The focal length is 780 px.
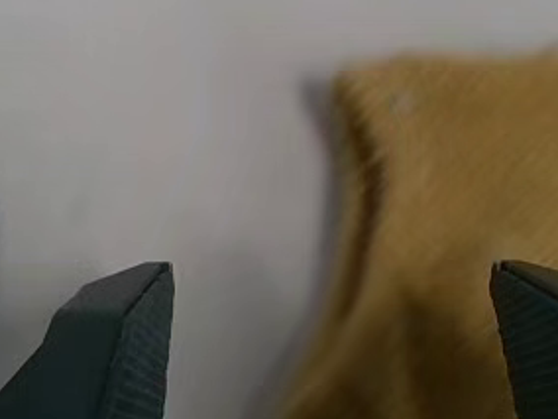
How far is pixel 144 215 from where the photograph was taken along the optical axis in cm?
12.4

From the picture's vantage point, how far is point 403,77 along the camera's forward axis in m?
0.145

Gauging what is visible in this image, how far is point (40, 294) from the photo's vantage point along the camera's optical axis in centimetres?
11.2

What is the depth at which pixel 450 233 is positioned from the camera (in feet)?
0.422

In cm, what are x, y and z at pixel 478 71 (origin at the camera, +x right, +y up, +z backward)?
(3.8, 2.6, -14.9)

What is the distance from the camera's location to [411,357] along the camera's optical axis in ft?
0.371

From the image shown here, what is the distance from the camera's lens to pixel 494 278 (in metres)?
0.114

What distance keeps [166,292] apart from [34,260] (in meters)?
0.021

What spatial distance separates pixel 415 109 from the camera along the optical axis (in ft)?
0.463

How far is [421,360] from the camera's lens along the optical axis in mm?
113

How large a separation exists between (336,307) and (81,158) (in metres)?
0.049

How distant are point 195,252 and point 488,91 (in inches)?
2.57

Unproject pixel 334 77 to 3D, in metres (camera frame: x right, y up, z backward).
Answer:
(0.010, 0.025, -0.147)

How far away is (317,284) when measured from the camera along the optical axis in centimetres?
12.0

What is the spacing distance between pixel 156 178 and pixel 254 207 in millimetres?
17

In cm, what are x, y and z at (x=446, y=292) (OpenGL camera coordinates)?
(2.6, -1.3, -12.2)

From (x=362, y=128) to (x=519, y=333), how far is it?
50 mm
